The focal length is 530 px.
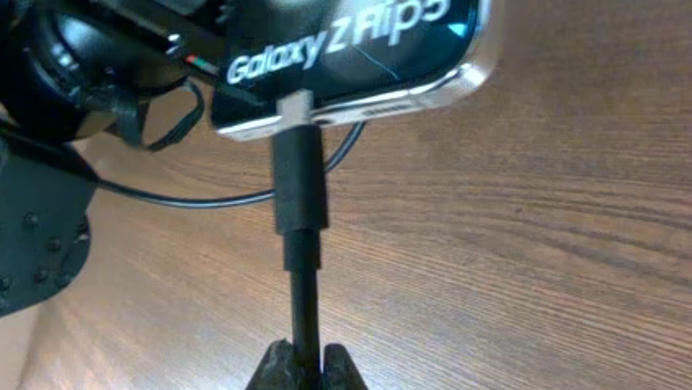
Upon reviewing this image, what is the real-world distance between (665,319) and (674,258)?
2.5 cm

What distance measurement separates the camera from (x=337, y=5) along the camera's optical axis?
0.10 m

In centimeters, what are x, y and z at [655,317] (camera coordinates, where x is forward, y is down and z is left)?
(22.3, 4.9, -12.5)

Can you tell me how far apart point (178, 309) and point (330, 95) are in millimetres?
446

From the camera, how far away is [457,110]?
1.038 ft

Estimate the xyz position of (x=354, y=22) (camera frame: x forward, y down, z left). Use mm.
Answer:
(95, -31, -2)

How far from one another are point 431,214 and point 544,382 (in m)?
0.11

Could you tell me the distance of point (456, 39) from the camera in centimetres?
8.0

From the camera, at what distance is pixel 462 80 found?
8.0 cm

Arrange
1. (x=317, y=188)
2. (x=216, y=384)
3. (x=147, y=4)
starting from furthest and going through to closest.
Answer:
(x=216, y=384) → (x=147, y=4) → (x=317, y=188)

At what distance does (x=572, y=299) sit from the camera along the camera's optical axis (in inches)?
9.73

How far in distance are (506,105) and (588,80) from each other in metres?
0.04

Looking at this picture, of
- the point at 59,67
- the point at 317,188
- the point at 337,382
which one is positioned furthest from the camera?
the point at 59,67

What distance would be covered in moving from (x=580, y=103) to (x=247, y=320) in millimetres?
284

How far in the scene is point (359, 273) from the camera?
1.126 ft

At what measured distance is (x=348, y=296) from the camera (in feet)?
1.13

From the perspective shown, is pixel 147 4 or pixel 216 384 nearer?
pixel 147 4

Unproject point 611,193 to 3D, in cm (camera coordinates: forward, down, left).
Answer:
(24.5, -0.1, -11.9)

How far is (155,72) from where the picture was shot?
180 millimetres

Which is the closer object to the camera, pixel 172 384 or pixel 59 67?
pixel 59 67

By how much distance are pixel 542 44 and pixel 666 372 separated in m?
0.17

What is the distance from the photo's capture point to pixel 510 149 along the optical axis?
0.939ft

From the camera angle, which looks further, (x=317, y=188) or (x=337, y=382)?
(x=317, y=188)
